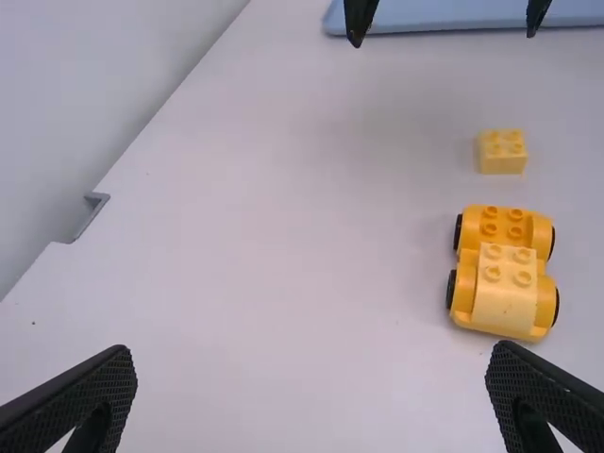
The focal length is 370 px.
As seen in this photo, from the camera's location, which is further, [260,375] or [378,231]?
[378,231]

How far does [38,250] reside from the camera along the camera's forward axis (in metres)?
0.380

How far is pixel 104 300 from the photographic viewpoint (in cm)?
31.0

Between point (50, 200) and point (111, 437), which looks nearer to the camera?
point (111, 437)

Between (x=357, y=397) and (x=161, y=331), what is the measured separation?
155 millimetres

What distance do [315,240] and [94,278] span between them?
0.659 ft

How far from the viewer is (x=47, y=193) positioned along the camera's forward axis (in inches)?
15.08

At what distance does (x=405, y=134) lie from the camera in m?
0.364

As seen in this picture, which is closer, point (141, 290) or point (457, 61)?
point (141, 290)

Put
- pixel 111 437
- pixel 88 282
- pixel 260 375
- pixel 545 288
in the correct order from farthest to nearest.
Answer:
1. pixel 88 282
2. pixel 260 375
3. pixel 545 288
4. pixel 111 437

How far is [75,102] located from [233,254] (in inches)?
10.46

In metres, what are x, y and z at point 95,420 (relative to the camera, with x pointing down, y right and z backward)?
(0.043, -0.048, -0.082)

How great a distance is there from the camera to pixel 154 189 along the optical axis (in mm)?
386

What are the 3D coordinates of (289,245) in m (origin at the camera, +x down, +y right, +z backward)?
(0.013, -0.017, -0.308)

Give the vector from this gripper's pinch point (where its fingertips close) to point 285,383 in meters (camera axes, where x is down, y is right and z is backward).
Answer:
(0.066, -0.017, -0.146)

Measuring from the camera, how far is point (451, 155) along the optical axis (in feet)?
1.104

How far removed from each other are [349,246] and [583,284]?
16.2cm

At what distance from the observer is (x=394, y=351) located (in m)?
0.240

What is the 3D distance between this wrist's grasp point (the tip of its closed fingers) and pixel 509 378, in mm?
47

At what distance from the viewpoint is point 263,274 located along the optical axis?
296 mm

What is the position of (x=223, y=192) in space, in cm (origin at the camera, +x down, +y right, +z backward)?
(-3.6, -8.5, -36.3)

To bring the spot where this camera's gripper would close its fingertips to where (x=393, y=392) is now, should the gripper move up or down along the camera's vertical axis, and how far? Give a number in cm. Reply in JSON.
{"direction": "down", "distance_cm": 6.5}

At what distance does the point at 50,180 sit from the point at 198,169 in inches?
6.14

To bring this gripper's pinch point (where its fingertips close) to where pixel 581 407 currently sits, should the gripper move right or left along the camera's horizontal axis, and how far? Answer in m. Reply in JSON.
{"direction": "right", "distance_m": 0.047}

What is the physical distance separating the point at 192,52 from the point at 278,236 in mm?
407

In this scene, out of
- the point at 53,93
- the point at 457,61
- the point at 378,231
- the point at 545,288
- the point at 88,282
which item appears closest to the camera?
the point at 545,288

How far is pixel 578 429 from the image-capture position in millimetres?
64
